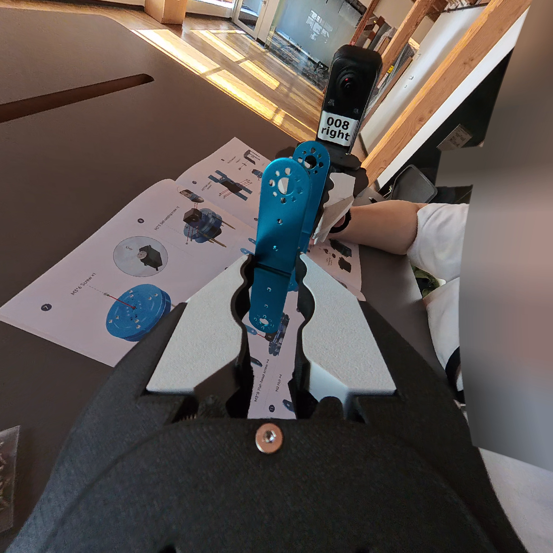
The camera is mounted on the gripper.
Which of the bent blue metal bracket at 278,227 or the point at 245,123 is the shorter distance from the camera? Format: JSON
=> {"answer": "bent blue metal bracket at 278,227"}
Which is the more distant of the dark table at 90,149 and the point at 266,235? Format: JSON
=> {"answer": "dark table at 90,149"}
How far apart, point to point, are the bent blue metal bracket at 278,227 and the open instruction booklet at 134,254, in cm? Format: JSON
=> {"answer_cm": 14.3}
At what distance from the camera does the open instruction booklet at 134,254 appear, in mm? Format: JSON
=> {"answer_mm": 200}
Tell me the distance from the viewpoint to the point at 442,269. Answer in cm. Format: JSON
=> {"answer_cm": 40.8}
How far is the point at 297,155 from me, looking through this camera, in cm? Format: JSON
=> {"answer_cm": 14.9}
